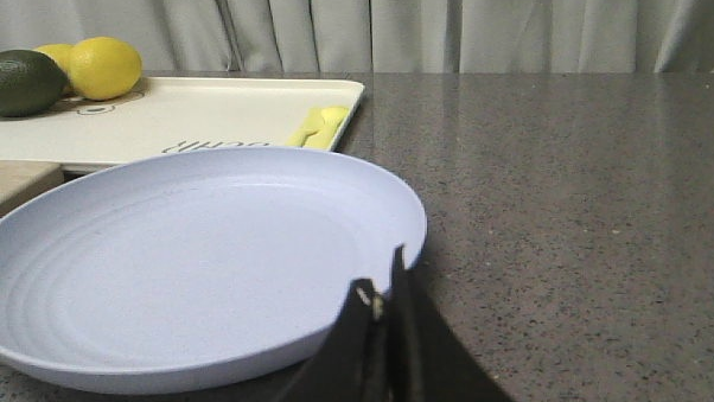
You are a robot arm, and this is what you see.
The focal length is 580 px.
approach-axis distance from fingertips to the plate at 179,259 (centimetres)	18.6
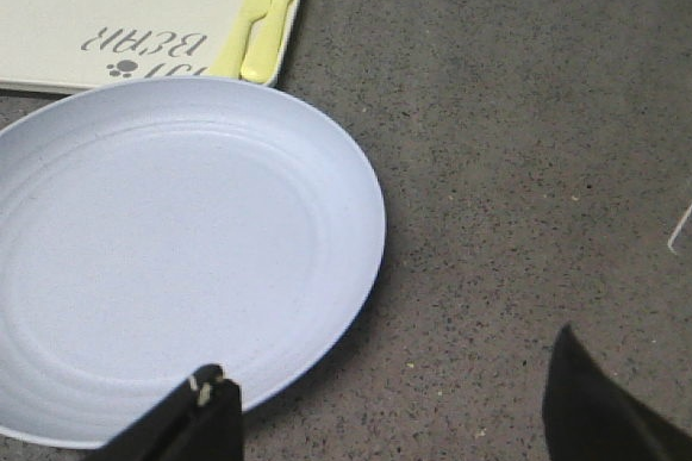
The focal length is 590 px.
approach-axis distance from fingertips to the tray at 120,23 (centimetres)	36.3
